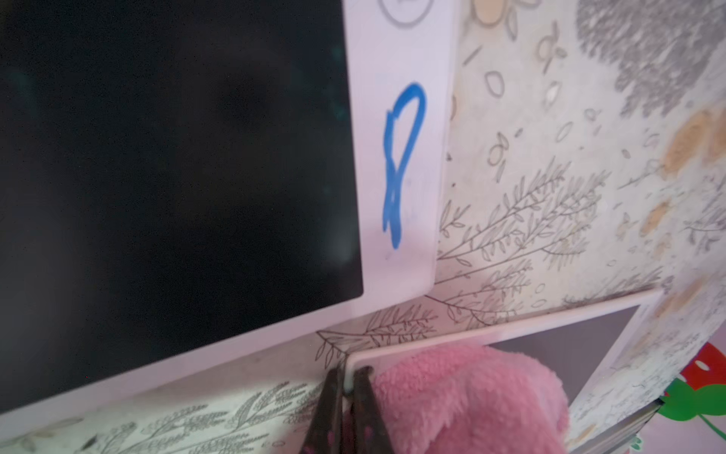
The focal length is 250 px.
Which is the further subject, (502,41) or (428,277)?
(428,277)

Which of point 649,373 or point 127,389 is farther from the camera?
point 649,373

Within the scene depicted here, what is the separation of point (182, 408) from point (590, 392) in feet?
1.03

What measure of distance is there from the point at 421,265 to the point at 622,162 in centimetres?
9.4

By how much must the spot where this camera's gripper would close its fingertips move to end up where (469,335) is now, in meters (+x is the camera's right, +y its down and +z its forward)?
(0.048, -0.010, 0.012)

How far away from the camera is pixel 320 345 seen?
84 millimetres

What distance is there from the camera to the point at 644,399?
1.169 ft

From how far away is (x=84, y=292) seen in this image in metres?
0.05

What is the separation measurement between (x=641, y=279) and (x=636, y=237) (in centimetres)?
4.9

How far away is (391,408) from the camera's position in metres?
0.09

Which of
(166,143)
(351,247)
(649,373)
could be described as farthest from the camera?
(649,373)

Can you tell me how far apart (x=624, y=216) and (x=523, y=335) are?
0.230 feet

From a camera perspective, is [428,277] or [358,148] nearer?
[358,148]

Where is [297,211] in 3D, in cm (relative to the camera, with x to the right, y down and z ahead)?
(-1.4, -0.5, 6.1)

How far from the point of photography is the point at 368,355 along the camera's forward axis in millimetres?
89

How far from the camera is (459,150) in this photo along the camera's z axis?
0.07 m

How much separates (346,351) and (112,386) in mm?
64

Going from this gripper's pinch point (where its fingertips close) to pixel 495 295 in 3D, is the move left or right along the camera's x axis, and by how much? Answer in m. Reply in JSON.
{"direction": "right", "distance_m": 0.060}

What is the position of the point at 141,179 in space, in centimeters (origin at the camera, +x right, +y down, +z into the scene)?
(-4.1, -1.0, 4.8)

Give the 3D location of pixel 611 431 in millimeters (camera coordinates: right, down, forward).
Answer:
(377, 273, 372)

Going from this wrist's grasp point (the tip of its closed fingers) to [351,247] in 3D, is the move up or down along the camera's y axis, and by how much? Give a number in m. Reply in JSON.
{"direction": "up", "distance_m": 0.047}

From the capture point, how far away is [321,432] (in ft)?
0.21

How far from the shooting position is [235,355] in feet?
0.24

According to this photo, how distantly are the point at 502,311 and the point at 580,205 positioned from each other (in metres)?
0.05

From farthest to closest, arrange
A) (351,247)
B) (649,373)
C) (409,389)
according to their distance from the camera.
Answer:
(649,373) → (409,389) → (351,247)

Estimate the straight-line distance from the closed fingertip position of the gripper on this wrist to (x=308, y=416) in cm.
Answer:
2.6

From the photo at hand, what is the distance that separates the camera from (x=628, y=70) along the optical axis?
0.267 ft
